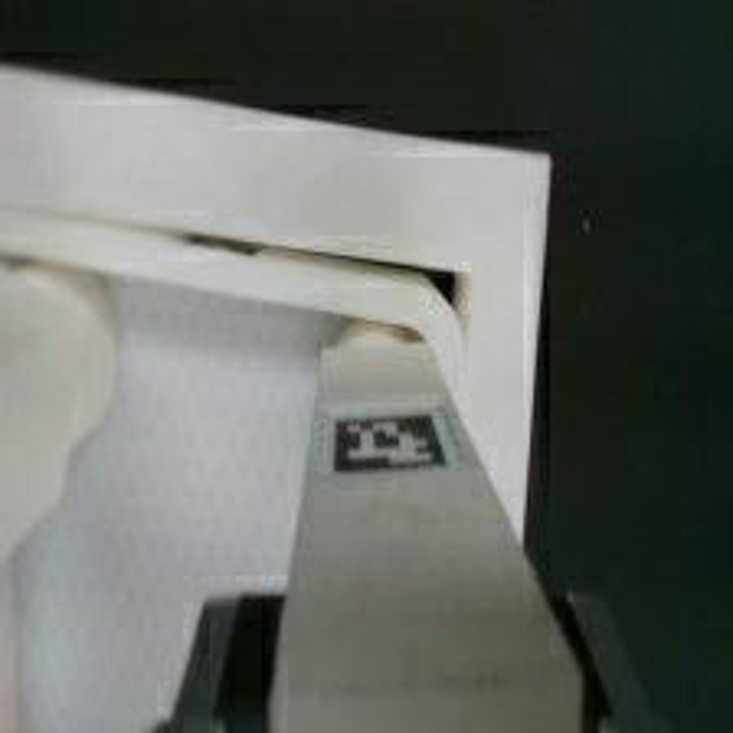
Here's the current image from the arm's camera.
The distance between the lens and the point at column 67, row 423 is 15 centimetres.
distance from the point at column 106, row 610 to the point at column 253, row 253 is roughly 10 centimetres
The depth gap between the point at column 253, row 253 and the farther point at column 106, row 610 is 3 centimetres.
